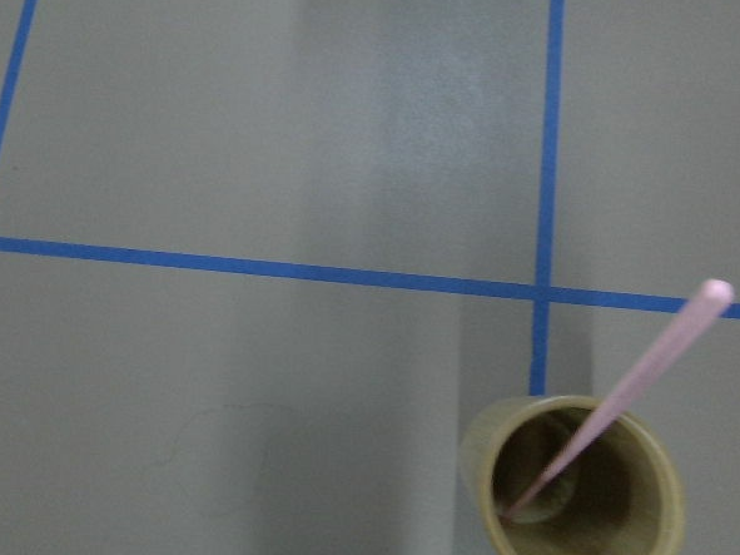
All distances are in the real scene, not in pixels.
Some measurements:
Q: The point at (738, 457) from the point at (354, 321), distance?
A: ~25.0cm
Q: Please tell me the depth of the point at (158, 290) as seen from the camera.
A: ~39.9cm
Q: depth from camera for the point at (637, 57)
A: ~40.2cm
Q: Depth of the point at (354, 321) from the viewer?
A: ~38.4cm
Q: Work out how far the point at (302, 500) is from the camera's viewpoint.
A: ~36.5cm
Q: What is the true 3D distance from the point at (436, 264) to the point at (616, 174)?
A: ~13.5cm
Q: does the point at (436, 264) exceed 81cm in distance from the camera
A: no
Q: Quick one: depth of the point at (738, 457)?
A: ~35.0cm
